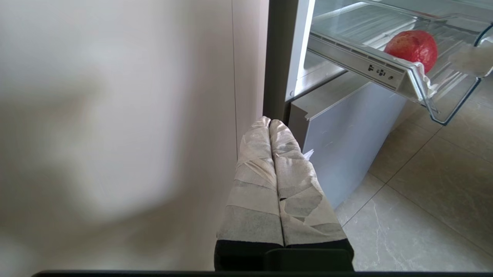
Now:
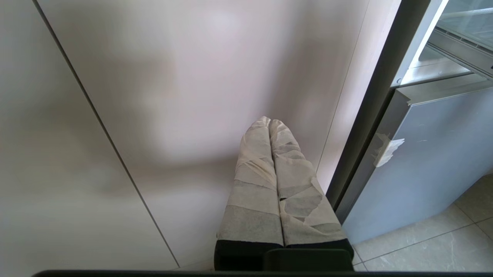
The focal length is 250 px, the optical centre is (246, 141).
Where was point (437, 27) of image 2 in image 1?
[312, 33]
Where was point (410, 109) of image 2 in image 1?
[310, 123]
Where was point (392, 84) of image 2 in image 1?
[286, 98]
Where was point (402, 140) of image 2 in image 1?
[311, 150]
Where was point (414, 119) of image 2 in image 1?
[316, 130]
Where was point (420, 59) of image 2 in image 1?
[305, 67]
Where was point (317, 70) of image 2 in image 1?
[198, 108]
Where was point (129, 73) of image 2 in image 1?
out of view
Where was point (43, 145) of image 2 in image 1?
out of view
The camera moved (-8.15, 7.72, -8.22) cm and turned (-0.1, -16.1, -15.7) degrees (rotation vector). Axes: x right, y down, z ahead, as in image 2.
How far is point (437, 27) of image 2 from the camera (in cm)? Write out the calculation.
In image 1: (312, 33)
Lens distortion: small
With the camera's turn undone = (312, 33) rotated by (0.1, 16.1, 15.7) degrees = (428, 52)
Disparity in y = 52 - 27 = 25 px
Pixels from centre = 52 - 141 = -89 px
Depth = (focal length * move down - pixels from centre * move ahead) / disparity = (250 * 7.72 - (-89) * (-8.22)) / 25 = (1930 - 731.58) / 25 = 1198.42 / 25 = 47.9 cm
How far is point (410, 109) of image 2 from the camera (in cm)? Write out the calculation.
In image 1: (310, 123)
Lens distortion: small
With the camera's turn undone = (310, 123) rotated by (0.1, 16.1, 15.7) degrees = (395, 151)
Disparity in y = 151 - 109 = 42 px
Pixels from centre = 151 - 141 = 10 px
Depth = (focal length * move down - pixels from centre * move ahead) / disparity = (250 * 7.72 - 10 * (-8.22)) / 42 = (1930 - (-82.2)) / 42 = 2012.2 / 42 = 47.9 cm
